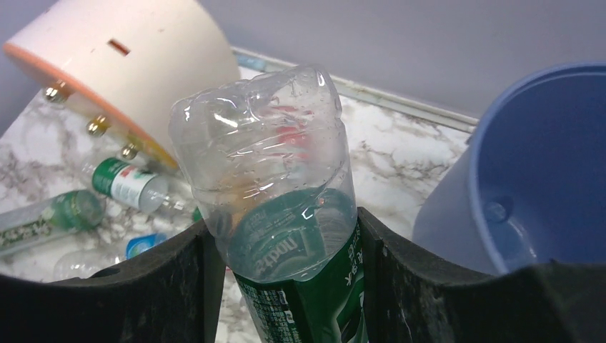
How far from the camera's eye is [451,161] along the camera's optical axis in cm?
52.3

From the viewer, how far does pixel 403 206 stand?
0.498 metres

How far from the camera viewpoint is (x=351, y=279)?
0.116 m

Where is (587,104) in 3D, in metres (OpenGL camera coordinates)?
(0.259, 0.063, -0.281)

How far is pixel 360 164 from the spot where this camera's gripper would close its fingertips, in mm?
394

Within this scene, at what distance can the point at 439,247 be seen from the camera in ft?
1.052

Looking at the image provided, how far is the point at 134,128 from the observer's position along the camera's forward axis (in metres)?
0.343

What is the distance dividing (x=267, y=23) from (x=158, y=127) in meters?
0.294

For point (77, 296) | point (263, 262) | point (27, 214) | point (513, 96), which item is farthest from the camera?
point (27, 214)

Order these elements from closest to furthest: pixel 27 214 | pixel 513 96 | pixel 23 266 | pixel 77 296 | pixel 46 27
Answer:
1. pixel 77 296
2. pixel 513 96
3. pixel 46 27
4. pixel 27 214
5. pixel 23 266

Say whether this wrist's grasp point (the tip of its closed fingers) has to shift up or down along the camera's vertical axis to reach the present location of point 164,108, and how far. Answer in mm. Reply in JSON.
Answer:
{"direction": "up", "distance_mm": 96}

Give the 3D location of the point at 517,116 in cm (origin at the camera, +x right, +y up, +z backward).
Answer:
(20.0, 5.4, -29.0)

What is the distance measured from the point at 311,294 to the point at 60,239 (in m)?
0.570

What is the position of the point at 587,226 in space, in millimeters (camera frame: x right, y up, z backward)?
(344, -65, -374)

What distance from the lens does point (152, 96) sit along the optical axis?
34.9 cm

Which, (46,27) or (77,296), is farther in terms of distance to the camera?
(46,27)

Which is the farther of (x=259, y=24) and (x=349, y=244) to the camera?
(x=259, y=24)

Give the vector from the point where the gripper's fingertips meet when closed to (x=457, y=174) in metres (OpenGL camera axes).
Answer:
(0.141, 0.018, -0.124)

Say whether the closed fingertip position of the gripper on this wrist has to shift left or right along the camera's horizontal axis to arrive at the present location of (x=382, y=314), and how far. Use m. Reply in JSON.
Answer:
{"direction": "right", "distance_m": 0.029}

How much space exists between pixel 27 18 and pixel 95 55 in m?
0.460

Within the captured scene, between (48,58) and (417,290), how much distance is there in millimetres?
405

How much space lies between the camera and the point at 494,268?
0.204 m

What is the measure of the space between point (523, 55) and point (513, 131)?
0.171 metres

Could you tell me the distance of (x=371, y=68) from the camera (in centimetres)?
54.3

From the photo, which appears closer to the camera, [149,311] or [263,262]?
[149,311]

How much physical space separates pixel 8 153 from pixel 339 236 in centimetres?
72.3

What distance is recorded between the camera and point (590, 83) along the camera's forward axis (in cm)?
26.4
